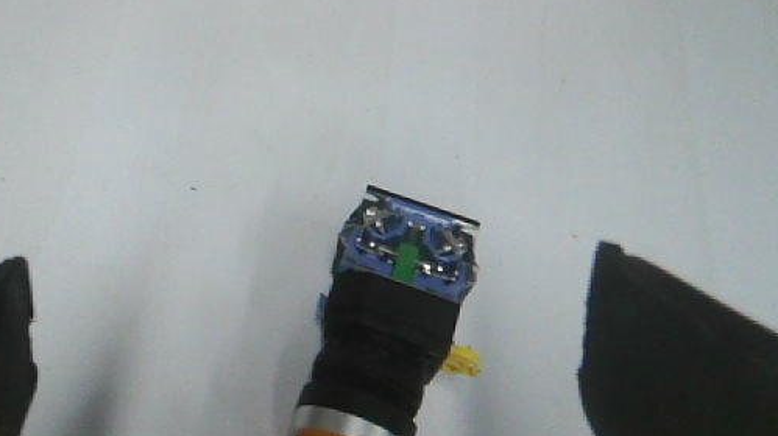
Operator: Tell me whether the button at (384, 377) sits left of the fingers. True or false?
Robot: False
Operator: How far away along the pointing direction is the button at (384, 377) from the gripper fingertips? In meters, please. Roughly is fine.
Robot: ~0.05 m
